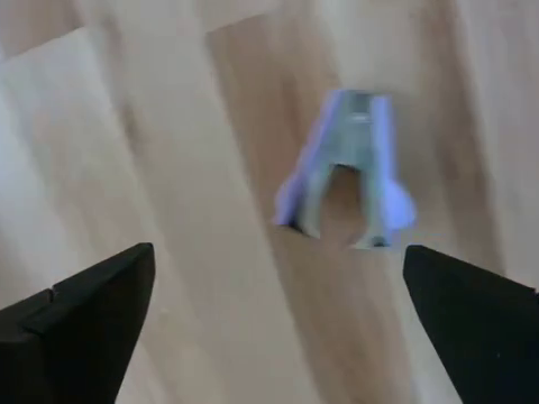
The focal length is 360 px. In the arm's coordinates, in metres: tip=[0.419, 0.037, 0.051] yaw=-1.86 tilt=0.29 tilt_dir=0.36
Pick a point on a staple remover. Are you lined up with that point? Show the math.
Staple remover: at (352, 140)
Going straight down, the gripper lands at: (293, 239)
Offset right in the picture ≈ 0.021 m
Offset up in the picture ≈ 0.039 m
Picture right, in the arm's axes = (cos(yaw), sin(yaw)) = (cos(-1.86), sin(-1.86)) = (-0.285, -0.958)
Picture up, in the arm's axes = (-sin(yaw), cos(yaw)) = (0.958, -0.285)
Move = offset right · picture right + offset up · picture up = 0.021 · (-0.285, -0.958) + 0.039 · (0.958, -0.285) = (0.031, -0.031) m
Goal = tip + move = (0.419, 0.037) + (0.031, -0.031) = (0.450, 0.006) m
Distance to move = √(0.031² + (-0.031)²) = 0.044 m
Lined up (within 0.02 m)? 0.044 ≥ 0.02, so no
